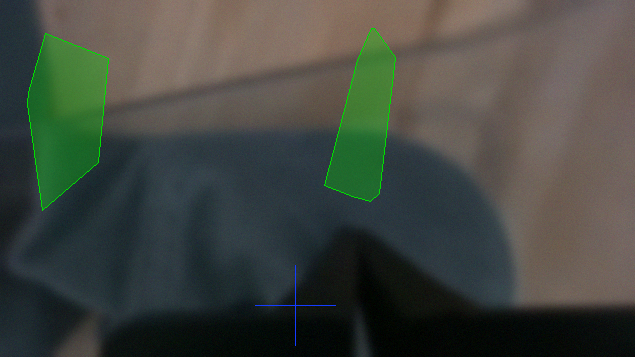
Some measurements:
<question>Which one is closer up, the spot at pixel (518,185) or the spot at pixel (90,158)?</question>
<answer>The spot at pixel (90,158).</answer>
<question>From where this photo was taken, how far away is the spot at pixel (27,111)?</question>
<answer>About 6.6 in.</answer>
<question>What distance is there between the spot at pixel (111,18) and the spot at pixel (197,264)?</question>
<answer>About 5.5 in.</answer>
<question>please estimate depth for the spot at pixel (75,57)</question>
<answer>About 6.9 in.</answer>
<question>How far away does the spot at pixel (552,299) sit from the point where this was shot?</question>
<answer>About 7.3 in.</answer>
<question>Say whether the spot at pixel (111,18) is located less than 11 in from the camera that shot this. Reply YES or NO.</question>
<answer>YES.</answer>
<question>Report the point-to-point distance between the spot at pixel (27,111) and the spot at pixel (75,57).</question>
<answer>About 1.5 in.</answer>
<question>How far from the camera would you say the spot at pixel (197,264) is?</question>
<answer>About 6.0 in.</answer>
